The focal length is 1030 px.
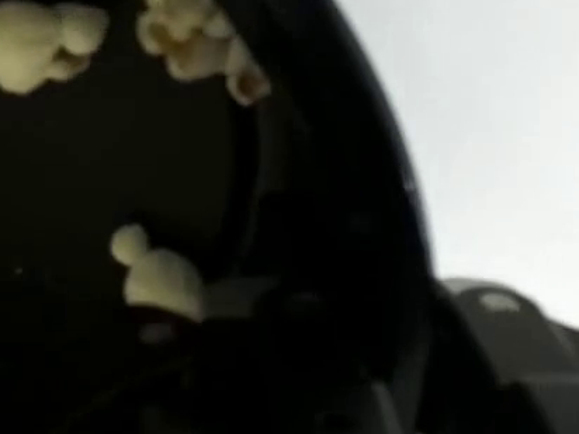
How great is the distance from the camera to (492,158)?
0.750 ft

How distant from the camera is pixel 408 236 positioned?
13.4 centimetres

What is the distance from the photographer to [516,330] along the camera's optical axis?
0.130 m

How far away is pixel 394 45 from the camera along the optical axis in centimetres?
22.3

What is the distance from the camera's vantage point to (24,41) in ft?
0.568

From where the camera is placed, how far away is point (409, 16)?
8.64 inches

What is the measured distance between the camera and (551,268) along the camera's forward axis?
0.776 ft

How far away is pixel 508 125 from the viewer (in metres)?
0.225

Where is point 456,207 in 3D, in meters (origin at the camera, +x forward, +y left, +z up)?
(0.235, -0.035, 0.003)

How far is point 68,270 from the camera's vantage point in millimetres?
203
